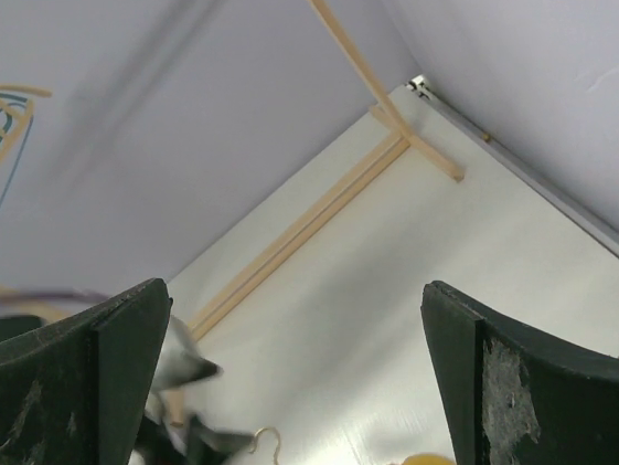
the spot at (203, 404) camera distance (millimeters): 702
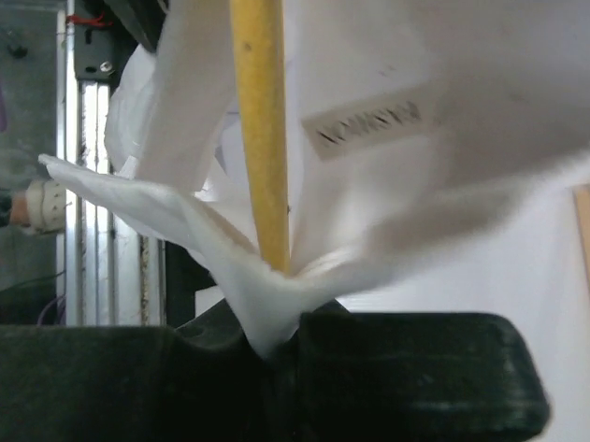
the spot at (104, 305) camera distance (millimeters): 374
